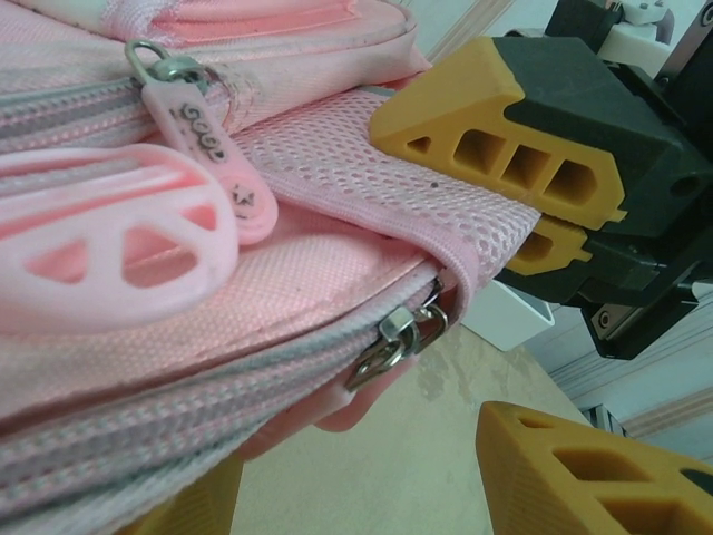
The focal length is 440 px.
dist the surface at column 569, row 235 to the surface at column 497, row 78: 38 mm.
dist the surface at column 630, row 132 to the surface at column 498, row 114: 24 mm.
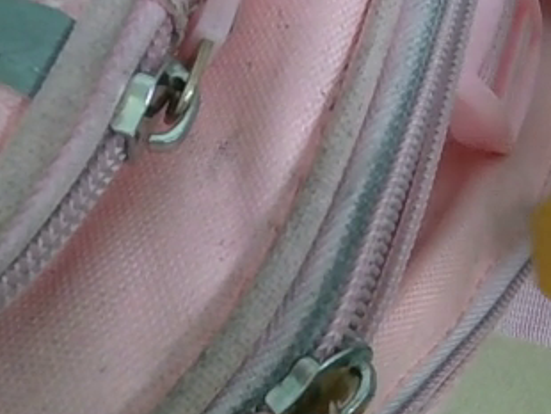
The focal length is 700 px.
dist the surface at column 95, row 345 to the surface at column 352, row 73: 50 mm.
dist the surface at column 292, row 95 to the surface at column 71, row 377: 48 mm.
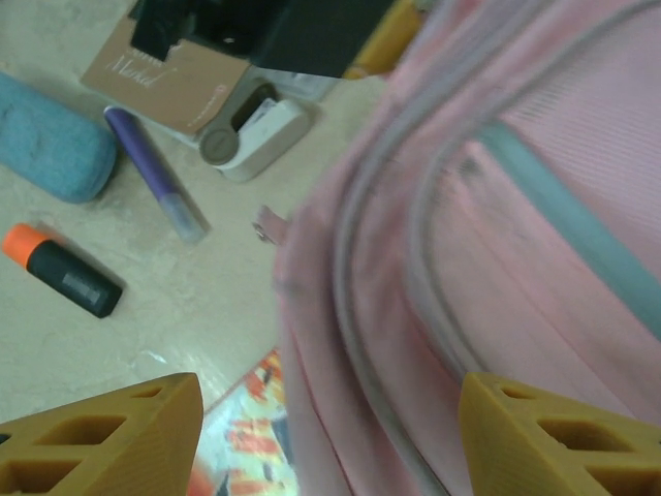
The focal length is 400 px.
dist the surface at column 211, row 427 to the surface at column 122, row 350: 82 mm.
dist the surface at column 500, row 443 to the surface at column 425, row 226: 72 mm.
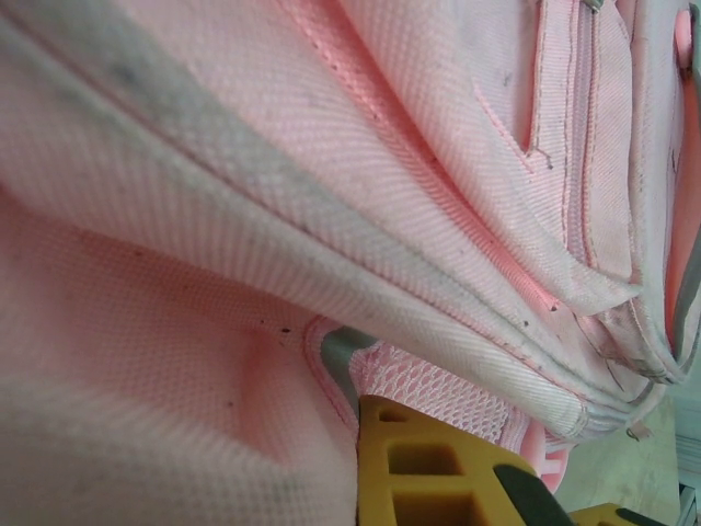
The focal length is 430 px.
dist the surface at column 450, row 480 to the surface at column 368, row 479: 12 mm.
dist the surface at column 446, row 458 to the surface at column 400, row 448: 8 mm.
